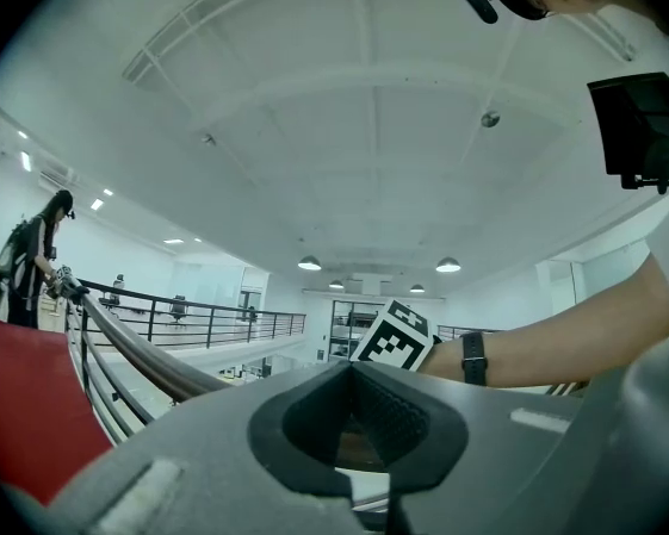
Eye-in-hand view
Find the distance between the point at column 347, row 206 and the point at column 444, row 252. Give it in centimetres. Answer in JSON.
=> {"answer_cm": 331.7}
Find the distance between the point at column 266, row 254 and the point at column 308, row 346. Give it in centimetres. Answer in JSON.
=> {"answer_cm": 484.3}
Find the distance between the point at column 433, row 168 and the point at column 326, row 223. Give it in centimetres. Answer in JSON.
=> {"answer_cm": 284.7}
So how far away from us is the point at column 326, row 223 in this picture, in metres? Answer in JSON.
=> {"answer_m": 4.657}
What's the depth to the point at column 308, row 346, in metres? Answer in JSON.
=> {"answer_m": 7.628}
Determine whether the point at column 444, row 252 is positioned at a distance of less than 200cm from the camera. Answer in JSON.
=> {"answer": false}
